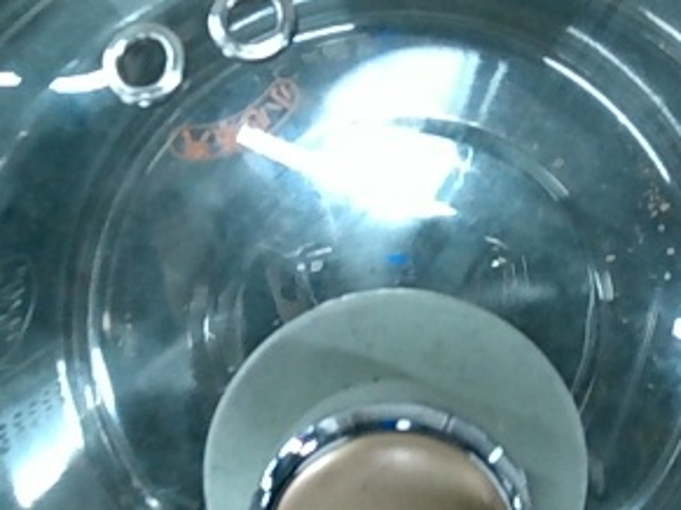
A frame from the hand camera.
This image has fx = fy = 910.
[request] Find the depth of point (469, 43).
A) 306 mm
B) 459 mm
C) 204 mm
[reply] C
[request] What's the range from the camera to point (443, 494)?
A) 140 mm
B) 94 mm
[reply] A
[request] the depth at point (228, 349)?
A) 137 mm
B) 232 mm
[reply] B
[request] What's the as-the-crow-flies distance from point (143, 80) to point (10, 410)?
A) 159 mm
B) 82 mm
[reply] B
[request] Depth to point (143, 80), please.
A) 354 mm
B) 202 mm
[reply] B
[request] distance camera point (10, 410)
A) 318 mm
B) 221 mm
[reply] B
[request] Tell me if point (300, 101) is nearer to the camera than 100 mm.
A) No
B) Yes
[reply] A
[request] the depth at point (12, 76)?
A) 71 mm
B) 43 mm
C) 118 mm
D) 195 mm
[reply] D
